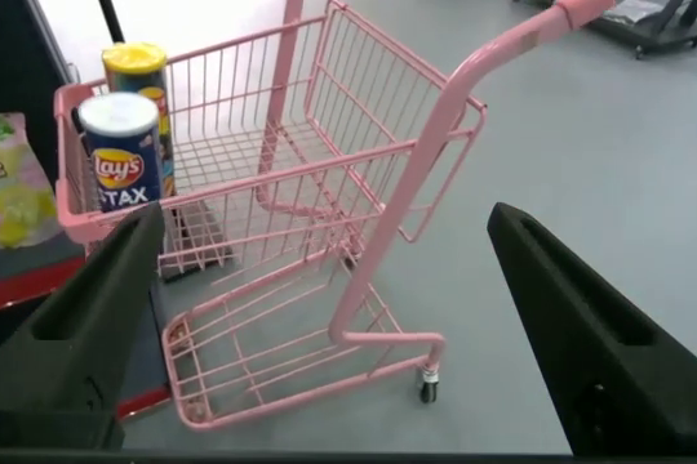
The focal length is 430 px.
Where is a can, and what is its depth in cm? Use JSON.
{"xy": [119, 115], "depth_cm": 37.6}
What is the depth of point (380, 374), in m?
0.937
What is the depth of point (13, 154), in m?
0.601
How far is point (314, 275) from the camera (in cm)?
125.0
